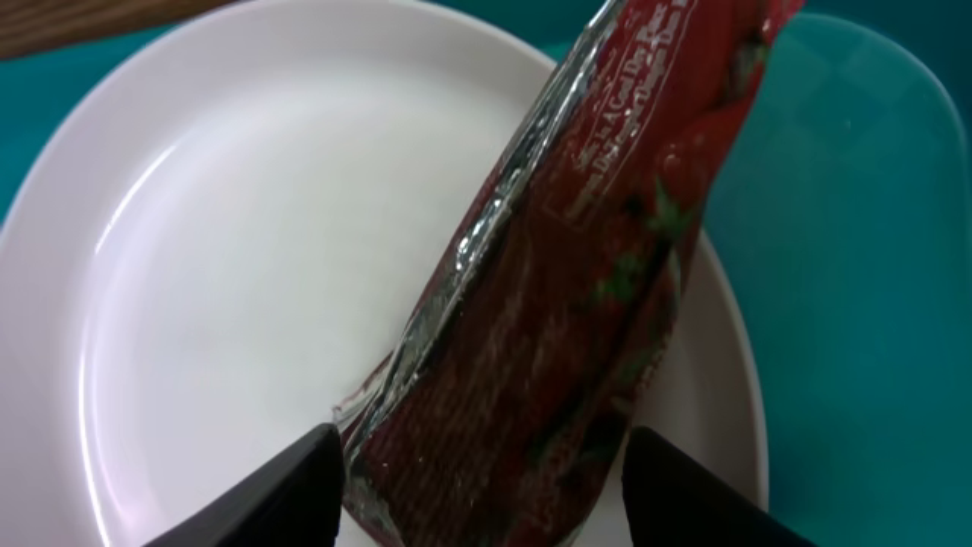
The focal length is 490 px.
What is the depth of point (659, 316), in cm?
8.1
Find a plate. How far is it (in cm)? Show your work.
Position in the image: (258, 175)
Opposite edges: (37, 163), (377, 359)
Span in pixels = √((377 - 37)² + (359 - 163)²) = 392 px
Real span ≈ 10.1 cm
Distance from the camera = focal length · real span / span in pixels = 490 · 10.1 / 392 = 12.6 cm
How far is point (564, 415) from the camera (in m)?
0.082
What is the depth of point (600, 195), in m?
0.073
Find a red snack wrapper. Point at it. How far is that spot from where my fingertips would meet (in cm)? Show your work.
Where the fingertips would meet: pixel (480, 452), depth ≈ 9.5 cm
Red snack wrapper: pixel (488, 417), depth ≈ 8.2 cm
Forward = object depth - fingertip depth = 8.2 - 9.5 = -1.3 cm
Right of the fingertips ≈ 0.1 cm
Down from the fingertips ≈ -1.1 cm
Straight-line distance = √(forward² + right² + down²) = √((-1.3)² + 0.1² + (-1.1)²) = 1.7 cm
